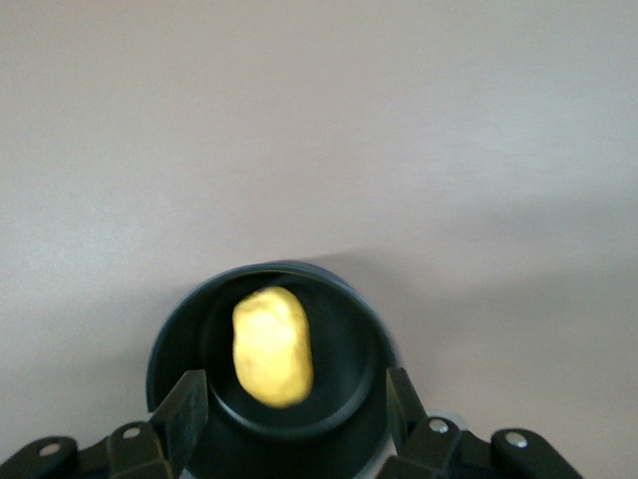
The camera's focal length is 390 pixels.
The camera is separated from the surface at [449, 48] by 322 mm.
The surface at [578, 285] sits 326 mm from the camera.
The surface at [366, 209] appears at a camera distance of 330 mm.
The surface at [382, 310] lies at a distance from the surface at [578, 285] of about 169 mm.
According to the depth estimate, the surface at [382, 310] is 332 mm from the camera.
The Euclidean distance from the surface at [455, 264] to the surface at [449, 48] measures 183 mm.
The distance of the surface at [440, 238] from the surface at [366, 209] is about 68 mm.
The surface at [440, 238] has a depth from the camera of 329 mm.
